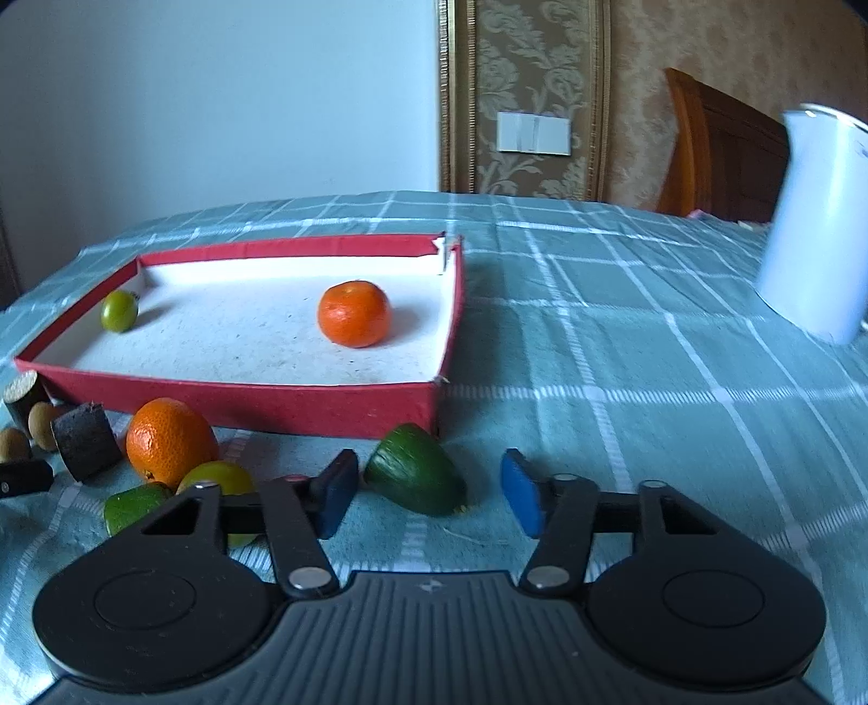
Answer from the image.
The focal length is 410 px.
the green wedge-shaped fruit breadth (millimetres): 28
the green wedge-shaped fruit real-world length (millimetres): 39
distance the checked tablecloth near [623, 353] to the green wedge-shaped fruit near [414, 478] (millimetres): 169
far object the green wedge-shaped fruit vs the checked tablecloth: checked tablecloth
